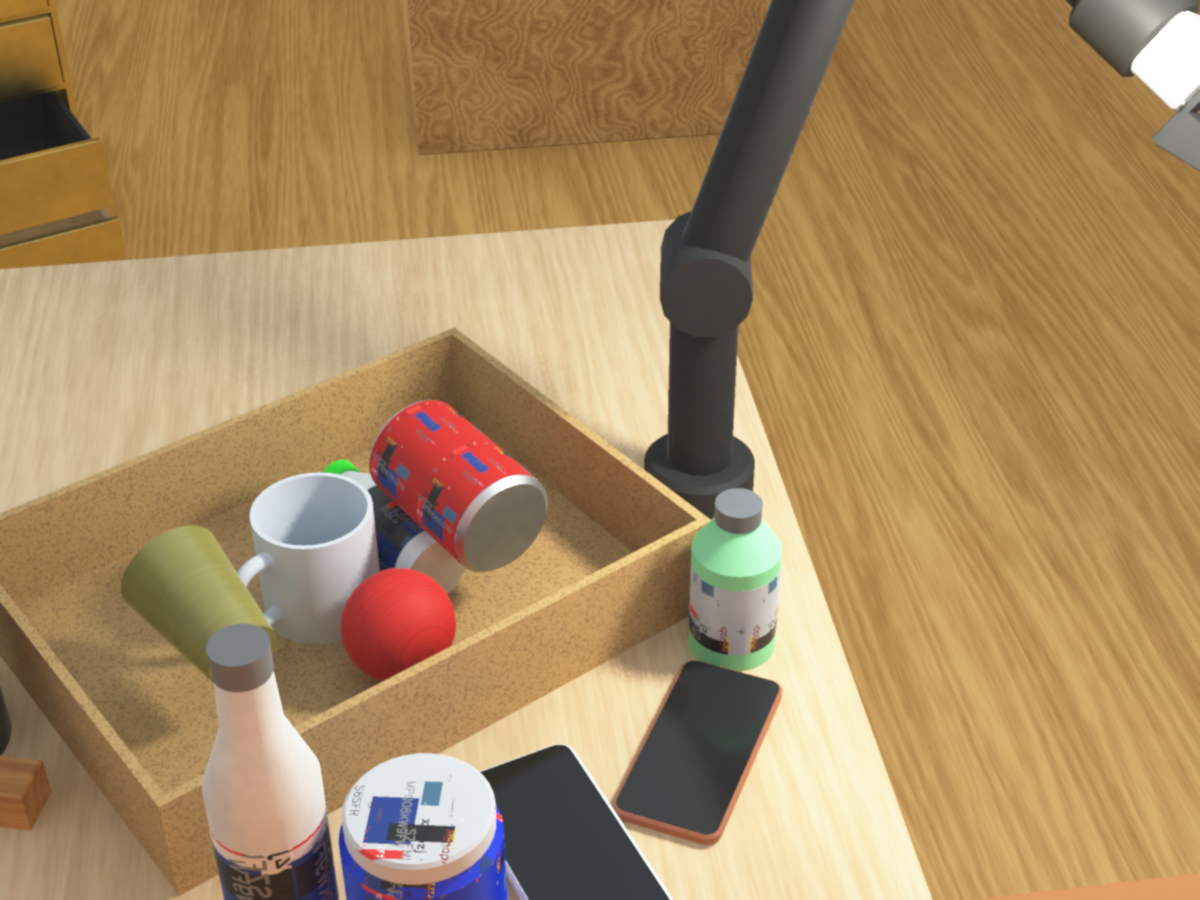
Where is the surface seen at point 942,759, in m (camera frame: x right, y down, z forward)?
(0.371, 0.336, 1.927)

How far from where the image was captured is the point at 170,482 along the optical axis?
4.100ft

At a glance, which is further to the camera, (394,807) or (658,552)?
(658,552)

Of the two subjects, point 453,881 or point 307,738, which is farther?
point 307,738

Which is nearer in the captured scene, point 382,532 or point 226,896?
point 226,896

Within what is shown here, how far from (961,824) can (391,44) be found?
211.9 cm

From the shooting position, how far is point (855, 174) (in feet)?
9.837

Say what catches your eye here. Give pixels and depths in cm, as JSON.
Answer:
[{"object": "cup", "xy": [189, 592], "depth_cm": 107.6}, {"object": "can", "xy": [458, 485], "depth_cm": 113.8}]

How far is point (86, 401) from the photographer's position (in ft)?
4.640

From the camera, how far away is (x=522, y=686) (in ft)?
3.696

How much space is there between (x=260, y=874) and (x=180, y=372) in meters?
0.634

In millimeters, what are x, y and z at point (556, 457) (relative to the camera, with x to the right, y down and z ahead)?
(-32, 5, 1293)

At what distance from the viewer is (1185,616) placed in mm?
2108

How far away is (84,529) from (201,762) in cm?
21.6

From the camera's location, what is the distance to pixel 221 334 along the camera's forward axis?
4.893ft

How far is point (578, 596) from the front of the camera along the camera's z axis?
1.119m

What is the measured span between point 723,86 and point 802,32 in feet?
6.656

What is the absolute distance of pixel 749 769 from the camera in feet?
3.565
